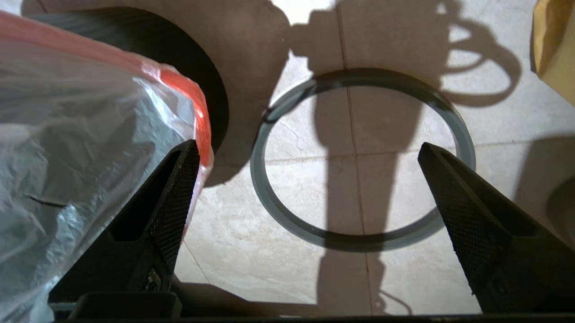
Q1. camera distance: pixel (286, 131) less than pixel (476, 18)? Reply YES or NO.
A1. NO

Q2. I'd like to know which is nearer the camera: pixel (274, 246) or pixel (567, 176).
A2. That would be pixel (567, 176).

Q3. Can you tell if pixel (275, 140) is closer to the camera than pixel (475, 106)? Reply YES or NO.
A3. NO

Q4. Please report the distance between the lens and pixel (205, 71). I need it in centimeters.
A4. Around 31.3 centimetres.

